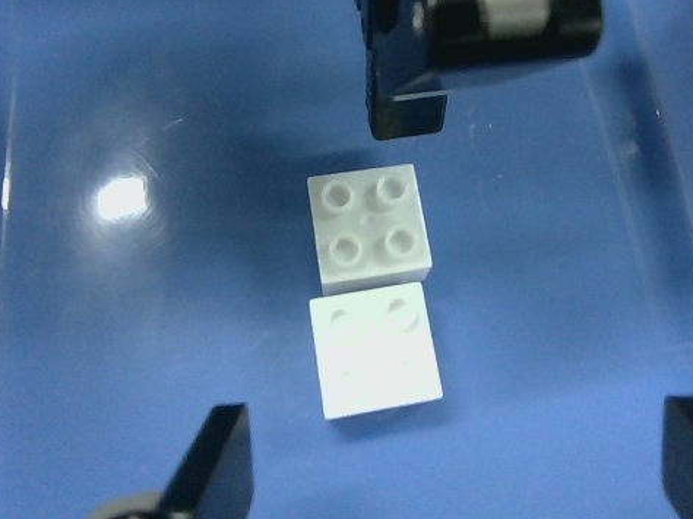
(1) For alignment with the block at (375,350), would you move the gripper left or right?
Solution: Left
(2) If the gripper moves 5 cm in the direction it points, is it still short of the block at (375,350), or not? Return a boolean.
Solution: False
